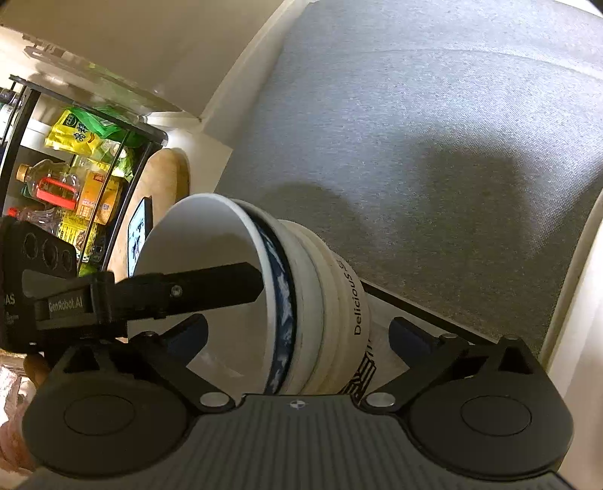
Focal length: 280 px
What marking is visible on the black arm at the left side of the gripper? Small, light-coloured lettering
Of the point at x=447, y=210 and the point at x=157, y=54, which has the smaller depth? the point at x=447, y=210
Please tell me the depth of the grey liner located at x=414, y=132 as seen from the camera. 6.6 inches
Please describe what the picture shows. A black gripper is positioned around a stack of bowls beside a grey, fabric-like surface, with a black rack of bottles and packets in the background.
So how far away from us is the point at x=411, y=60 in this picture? 6.9 inches
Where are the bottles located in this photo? The bottles are in the black wire rack on the left.
